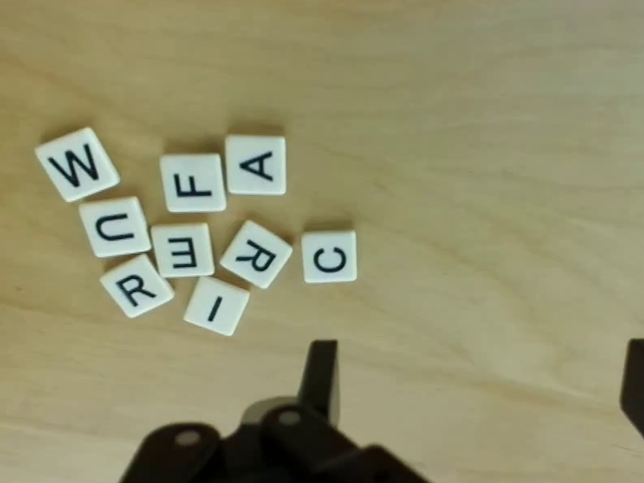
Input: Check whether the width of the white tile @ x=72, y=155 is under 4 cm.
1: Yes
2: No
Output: 1
